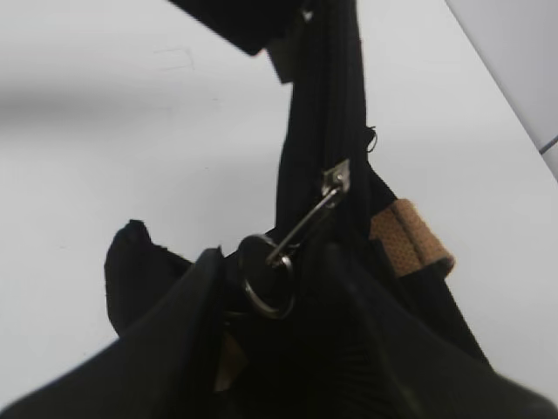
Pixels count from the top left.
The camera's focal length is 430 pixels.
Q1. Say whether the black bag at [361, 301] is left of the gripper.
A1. no

